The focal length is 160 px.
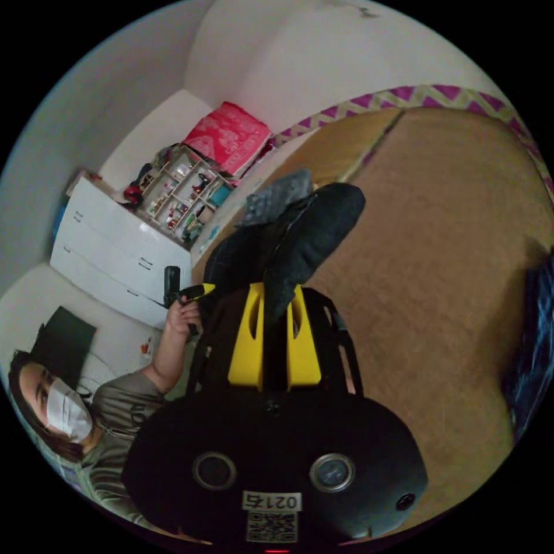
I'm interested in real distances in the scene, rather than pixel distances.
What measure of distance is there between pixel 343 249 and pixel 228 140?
281.5cm

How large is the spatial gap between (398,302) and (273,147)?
123.25 inches

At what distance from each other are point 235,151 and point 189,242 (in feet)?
5.514

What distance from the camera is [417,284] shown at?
267 mm

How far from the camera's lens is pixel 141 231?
1884 millimetres

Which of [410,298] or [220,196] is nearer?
[410,298]

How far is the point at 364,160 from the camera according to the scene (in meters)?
0.591

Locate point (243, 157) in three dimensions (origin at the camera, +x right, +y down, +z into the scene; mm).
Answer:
(-538, -1918, 2228)

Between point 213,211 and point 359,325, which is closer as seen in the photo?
point 359,325

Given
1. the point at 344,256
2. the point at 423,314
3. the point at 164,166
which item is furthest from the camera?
the point at 164,166

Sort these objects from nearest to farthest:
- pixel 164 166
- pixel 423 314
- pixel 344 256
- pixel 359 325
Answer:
pixel 423 314, pixel 359 325, pixel 344 256, pixel 164 166

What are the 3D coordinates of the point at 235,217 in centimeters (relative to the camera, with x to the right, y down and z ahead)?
(-36.6, -53.3, 138.9)

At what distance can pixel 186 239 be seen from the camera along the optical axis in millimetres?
2643

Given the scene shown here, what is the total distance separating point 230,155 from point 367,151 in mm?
2359

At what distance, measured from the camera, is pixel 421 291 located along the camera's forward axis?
25.4cm

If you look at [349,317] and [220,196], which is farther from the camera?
[220,196]

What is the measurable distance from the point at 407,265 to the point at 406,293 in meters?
0.069

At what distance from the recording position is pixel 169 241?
85.99 inches

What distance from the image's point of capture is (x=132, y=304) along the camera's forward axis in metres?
2.195

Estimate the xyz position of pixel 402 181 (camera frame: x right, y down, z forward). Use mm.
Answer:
(418, -326, 403)

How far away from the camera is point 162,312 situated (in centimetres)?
254.8

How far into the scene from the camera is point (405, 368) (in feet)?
0.691

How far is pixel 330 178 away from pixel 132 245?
105.64 inches
